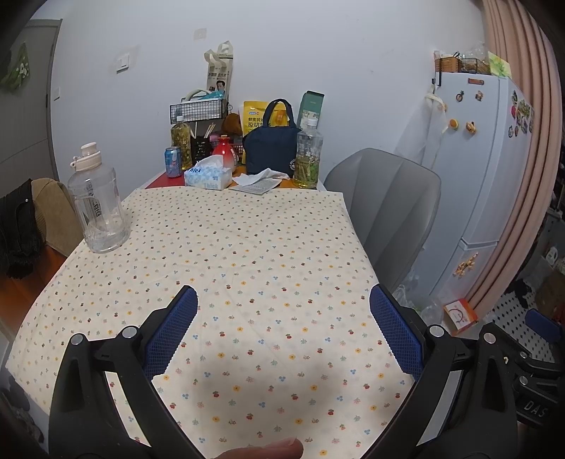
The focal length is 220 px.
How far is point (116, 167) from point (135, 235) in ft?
3.16

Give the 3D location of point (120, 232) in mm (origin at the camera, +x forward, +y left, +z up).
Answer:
(384, 357, -15)

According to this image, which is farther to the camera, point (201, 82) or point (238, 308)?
point (201, 82)

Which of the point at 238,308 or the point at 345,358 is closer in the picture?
the point at 345,358

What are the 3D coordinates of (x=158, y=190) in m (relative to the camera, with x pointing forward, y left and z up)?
(0.638, 0.415, 0.120)

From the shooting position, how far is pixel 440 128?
843mm

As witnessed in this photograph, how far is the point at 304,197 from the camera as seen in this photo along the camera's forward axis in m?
0.65

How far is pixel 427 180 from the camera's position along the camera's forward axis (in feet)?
1.92

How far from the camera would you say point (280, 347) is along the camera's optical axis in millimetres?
249

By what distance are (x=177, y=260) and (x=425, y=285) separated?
4.265 feet

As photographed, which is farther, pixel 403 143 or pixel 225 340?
pixel 403 143

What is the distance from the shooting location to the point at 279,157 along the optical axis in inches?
29.51

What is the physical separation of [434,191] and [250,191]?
57.7cm

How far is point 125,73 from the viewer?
28.99 inches

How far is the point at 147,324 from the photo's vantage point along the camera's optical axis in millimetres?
71

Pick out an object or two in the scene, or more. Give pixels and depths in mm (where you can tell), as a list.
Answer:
- clear water jug (97, 205)
- flower-dotted tablecloth (247, 247): 425 mm

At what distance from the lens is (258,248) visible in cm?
42.8

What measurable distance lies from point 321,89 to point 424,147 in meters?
0.69
